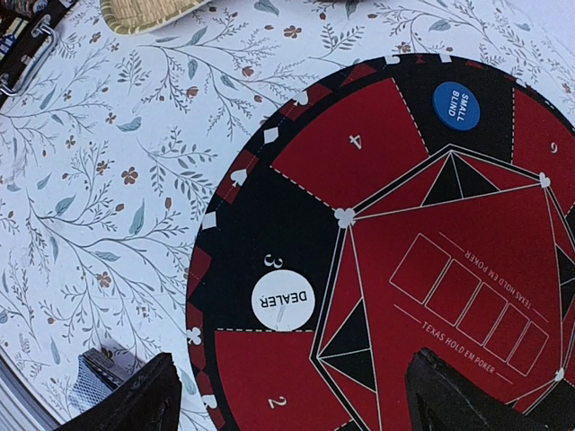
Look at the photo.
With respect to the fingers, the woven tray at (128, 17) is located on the left.
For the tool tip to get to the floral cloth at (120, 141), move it 15.6 cm to the left, 4.2 cm up and 19.3 cm forward.
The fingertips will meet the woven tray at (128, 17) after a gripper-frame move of 16.8 cm to the left, 17.0 cm up and 24.9 cm forward.
